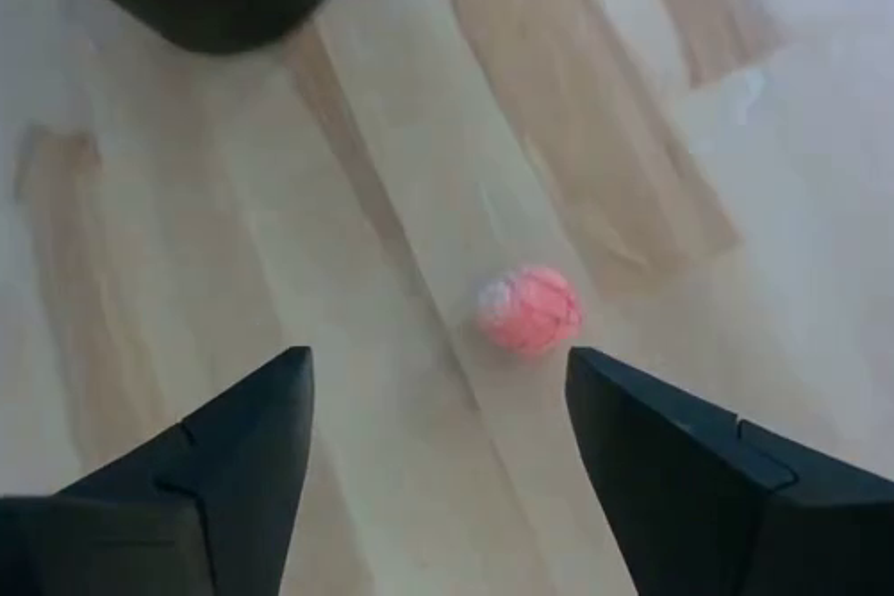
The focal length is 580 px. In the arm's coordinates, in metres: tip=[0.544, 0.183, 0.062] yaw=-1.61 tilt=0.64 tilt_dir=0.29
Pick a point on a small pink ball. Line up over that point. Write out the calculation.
Small pink ball: pixel (530, 311)
Going straight down, the gripper lands at: (489, 390)
Offset right in the image ≈ 0.013 m
Offset up in the image ≈ 0.021 m
Image right, in the arm's axes = (cos(yaw), sin(yaw)) = (cos(-1.61), sin(-1.61)) = (-0.039, -0.999)
Image up, in the arm's axes = (-sin(yaw), cos(yaw)) = (0.999, -0.039)
Move = offset right * image right + offset up * image up = 0.013 * (-0.039, -0.999) + 0.021 * (0.999, -0.039) = (0.020, -0.014) m
Target = tip + move = (0.544, 0.183) + (0.020, -0.014) = (0.564, 0.169) m
Distance to move = sqrt(0.020^2 + (-0.014)^2) = 0.024 m
Lined up before the move (within 0.02 m)? 0.024 >= 0.02, so no
